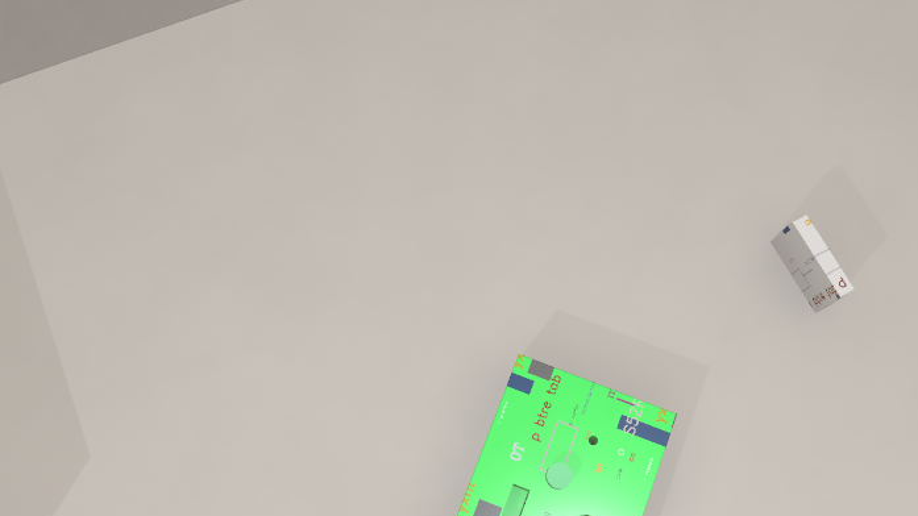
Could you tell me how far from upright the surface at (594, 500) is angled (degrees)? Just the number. 90
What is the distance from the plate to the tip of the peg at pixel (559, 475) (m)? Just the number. 0.007
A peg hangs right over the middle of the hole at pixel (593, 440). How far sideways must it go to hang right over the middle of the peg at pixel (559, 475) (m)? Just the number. 0.028
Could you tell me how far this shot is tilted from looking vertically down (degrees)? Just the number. 18
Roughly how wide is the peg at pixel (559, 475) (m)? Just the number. 0.014
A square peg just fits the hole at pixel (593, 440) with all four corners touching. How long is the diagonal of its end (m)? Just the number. 0.005
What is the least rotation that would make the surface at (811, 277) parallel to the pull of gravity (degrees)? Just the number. 0
